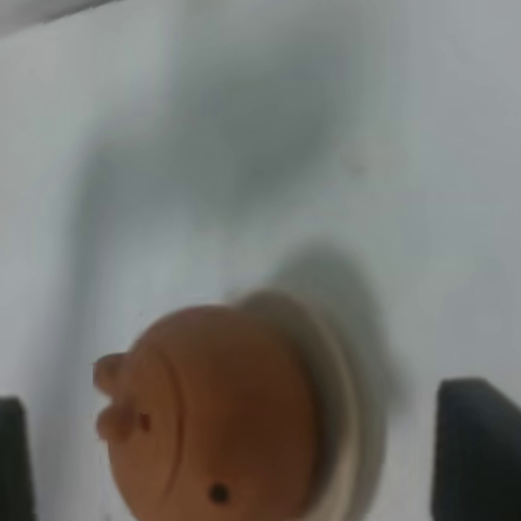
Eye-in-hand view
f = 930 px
Measured along the approach axis, the fingertips are short of the teapot seen at (207, 425) by 18 centimeters.
